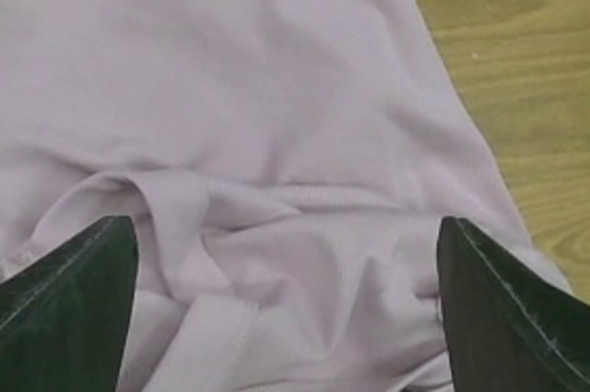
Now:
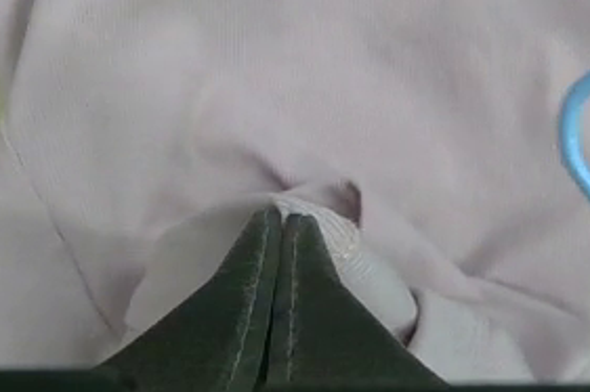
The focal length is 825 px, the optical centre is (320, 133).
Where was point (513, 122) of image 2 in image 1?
[256, 43]
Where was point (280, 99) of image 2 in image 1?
[45, 94]
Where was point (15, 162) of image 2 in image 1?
out of view
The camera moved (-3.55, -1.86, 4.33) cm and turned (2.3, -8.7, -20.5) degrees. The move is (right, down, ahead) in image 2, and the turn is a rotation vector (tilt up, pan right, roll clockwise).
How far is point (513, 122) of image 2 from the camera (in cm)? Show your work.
Same point in image 1: (256, 43)
Lens distortion: small
With the camera's turn undone = (256, 43) rotated by (-2.3, 8.7, 20.5) degrees = (409, 81)
Shift in x = 409 − 513 = -104 px
Pixels from centre = 409 − 320 = 89 px
Depth = (focal length × move right − pixels from centre × move ahead) ÷ shift = (825 × (-3.55) − 89 × 4.33) ÷ (-104) = (-2928.75 − 385.37) ÷ (-104) = -3314.12 ÷ (-104) = 31.9 cm
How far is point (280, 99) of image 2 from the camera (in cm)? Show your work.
Same point in image 1: (45, 94)
Lens distortion: small
With the camera's turn undone = (45, 94) rotated by (-2.3, 8.7, 20.5) degrees = (200, 59)
Shift in x = 200 − 280 = -80 px
Pixels from centre = 200 − 320 = -120 px
Depth = (focal length × move right − pixels from centre × move ahead) ÷ shift = (825 × (-3.55) − (-120) × 4.33) ÷ (-80) = (-2928.75 − (-519.6)) ÷ (-80) = -2409.15 ÷ (-80) = 30.1 cm
